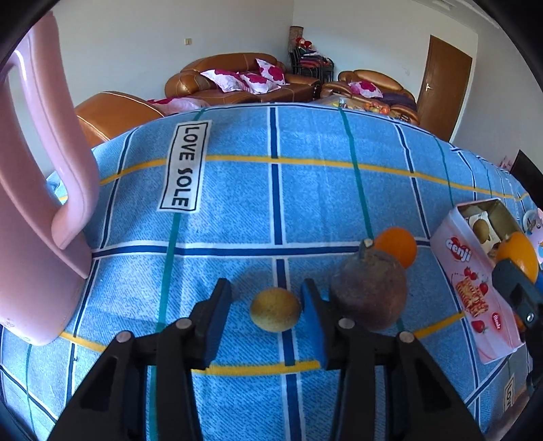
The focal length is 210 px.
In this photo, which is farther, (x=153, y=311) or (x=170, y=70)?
(x=170, y=70)

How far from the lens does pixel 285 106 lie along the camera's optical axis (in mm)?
188

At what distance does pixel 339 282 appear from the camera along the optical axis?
0.10 m

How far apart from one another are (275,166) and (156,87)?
7.373 feet

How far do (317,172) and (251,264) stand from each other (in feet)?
0.32

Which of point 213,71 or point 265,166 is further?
point 213,71

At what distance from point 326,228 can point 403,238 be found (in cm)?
6.0

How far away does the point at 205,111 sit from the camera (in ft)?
0.60

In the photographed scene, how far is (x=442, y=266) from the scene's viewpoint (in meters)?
0.14

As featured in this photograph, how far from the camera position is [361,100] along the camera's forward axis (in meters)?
2.21

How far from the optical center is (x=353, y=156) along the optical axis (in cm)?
17.8

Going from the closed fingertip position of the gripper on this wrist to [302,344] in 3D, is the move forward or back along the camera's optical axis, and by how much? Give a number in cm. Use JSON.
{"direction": "back", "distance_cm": 2.6}

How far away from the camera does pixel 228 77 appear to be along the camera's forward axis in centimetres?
153.4

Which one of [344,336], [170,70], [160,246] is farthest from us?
[170,70]

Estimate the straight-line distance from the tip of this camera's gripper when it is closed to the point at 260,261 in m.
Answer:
0.02

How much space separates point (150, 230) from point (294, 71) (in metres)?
3.89

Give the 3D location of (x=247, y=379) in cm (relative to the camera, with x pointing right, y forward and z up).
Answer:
(-1.0, 9.0, -7.9)

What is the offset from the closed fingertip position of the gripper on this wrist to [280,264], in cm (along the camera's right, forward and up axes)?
(1.0, 0.7, 1.3)

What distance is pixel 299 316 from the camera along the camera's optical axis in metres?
0.10

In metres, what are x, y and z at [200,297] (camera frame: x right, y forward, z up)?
(-0.039, 0.117, -0.040)

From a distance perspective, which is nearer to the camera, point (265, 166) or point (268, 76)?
point (265, 166)

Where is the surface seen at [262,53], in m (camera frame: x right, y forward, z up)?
(-0.044, 2.174, 2.580)

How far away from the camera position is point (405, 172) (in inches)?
7.13

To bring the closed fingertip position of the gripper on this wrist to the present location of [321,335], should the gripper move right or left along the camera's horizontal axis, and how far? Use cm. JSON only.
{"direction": "right", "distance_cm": 2.3}

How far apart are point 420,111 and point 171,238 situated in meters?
4.38

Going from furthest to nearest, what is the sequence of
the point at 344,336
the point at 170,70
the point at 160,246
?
the point at 170,70 > the point at 160,246 > the point at 344,336

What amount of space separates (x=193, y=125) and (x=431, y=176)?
0.887 ft
